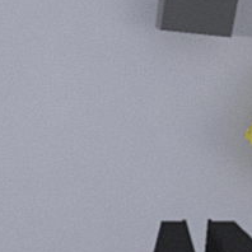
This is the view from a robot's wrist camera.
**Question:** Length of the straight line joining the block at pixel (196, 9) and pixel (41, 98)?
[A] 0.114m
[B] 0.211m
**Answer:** A

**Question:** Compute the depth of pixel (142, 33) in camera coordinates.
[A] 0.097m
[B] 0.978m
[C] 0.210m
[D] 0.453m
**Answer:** C

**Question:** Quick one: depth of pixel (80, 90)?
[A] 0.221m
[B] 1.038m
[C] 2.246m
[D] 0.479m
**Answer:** A

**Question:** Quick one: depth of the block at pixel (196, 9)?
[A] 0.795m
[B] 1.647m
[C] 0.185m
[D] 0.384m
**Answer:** C

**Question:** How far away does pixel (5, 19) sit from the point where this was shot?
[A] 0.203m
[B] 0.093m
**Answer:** A

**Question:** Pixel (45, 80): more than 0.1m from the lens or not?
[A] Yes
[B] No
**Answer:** A

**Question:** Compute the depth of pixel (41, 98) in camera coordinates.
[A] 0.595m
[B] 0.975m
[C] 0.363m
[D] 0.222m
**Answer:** D

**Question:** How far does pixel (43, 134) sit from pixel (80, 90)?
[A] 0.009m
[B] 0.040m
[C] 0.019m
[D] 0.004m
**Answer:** B

